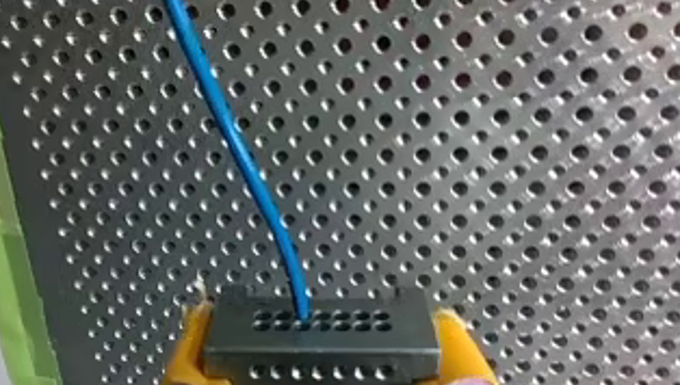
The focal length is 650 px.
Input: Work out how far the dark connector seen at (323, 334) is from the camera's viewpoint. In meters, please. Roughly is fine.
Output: 0.11 m.
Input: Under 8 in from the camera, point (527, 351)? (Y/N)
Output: N.
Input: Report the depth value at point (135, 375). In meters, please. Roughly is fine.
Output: 0.46 m.
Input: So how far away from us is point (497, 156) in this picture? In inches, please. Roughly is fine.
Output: 14 in.
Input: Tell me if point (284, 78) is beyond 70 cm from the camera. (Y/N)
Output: N.
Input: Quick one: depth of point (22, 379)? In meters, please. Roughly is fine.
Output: 0.48 m.
